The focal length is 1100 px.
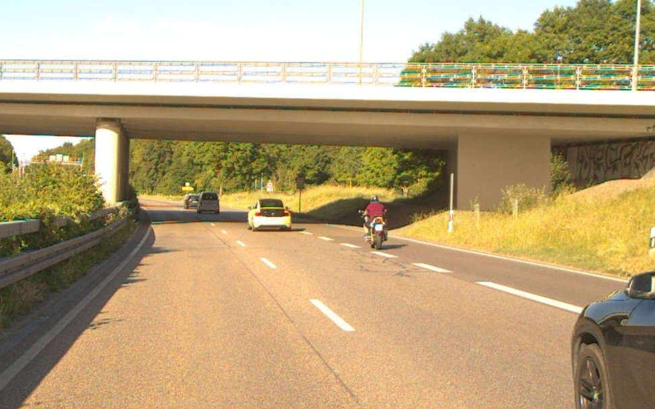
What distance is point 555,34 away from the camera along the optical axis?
3097 inches

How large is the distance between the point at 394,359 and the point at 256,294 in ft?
23.0

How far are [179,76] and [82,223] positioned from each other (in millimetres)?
28999

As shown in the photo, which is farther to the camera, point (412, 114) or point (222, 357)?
point (412, 114)

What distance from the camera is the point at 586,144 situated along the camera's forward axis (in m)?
59.6

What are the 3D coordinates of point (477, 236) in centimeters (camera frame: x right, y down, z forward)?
(512, 103, 3824)

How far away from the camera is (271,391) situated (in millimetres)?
8729

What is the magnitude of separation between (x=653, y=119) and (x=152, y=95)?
23.3 m

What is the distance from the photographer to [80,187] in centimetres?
2827

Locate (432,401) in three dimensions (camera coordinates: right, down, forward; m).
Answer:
(0.79, 1.42, 8.36)

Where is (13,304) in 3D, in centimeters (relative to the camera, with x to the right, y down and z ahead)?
(-382, 117, 1312)

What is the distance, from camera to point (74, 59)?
53987 millimetres

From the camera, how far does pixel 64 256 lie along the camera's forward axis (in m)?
18.5

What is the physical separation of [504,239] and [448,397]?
86.6ft

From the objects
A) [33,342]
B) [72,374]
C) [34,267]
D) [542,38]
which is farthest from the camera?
[542,38]

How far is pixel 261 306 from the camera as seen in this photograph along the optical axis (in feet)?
51.0

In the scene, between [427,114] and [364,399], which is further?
[427,114]

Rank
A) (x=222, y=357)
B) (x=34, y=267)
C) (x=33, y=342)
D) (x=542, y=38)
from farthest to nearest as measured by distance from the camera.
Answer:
(x=542, y=38) → (x=34, y=267) → (x=33, y=342) → (x=222, y=357)

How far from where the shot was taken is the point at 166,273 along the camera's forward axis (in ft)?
72.8

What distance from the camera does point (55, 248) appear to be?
1755cm

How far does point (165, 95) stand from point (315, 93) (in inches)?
310

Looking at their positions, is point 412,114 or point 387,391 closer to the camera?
point 387,391

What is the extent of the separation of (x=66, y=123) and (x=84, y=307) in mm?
53955
